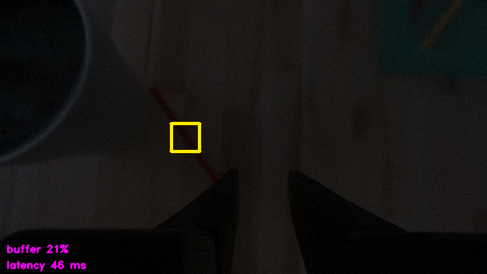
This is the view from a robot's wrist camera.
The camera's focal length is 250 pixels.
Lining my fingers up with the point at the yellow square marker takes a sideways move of 7.6 centimetres left.
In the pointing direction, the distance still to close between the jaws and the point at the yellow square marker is 15.6 centimetres.
